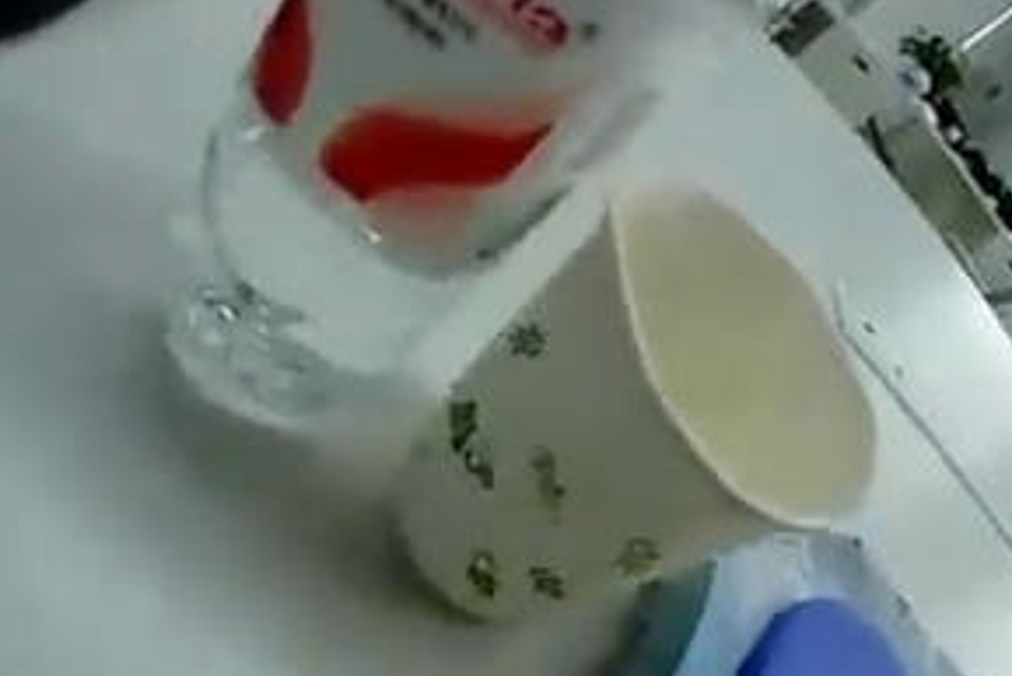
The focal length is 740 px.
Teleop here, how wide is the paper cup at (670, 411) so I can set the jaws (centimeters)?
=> It's about 5.0 centimeters across.
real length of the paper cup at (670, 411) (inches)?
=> 3.6 inches or so.
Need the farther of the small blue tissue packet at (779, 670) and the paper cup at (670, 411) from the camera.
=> The small blue tissue packet is the farther one.
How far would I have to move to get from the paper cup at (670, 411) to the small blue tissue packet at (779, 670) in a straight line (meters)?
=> Roughly 0.135 meters.
